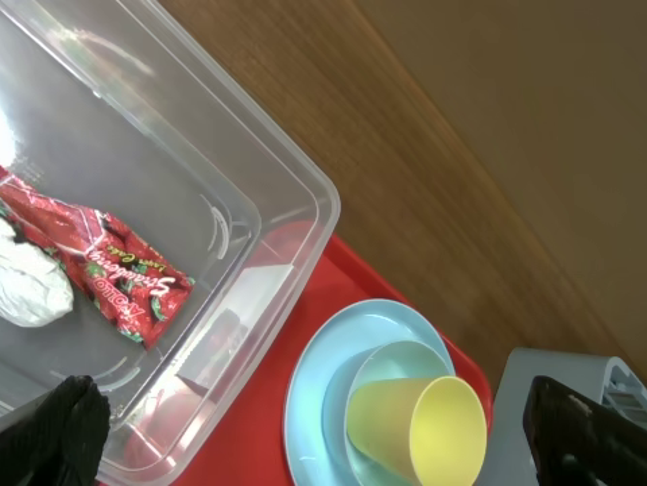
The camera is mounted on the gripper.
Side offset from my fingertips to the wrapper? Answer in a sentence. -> The lateral move that lines the hand up with the wrapper is 13.7 centimetres to the left.
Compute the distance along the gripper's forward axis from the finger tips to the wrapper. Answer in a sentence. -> In the pointing direction, the distance still to close between the jaws and the wrapper is 16.0 centimetres.
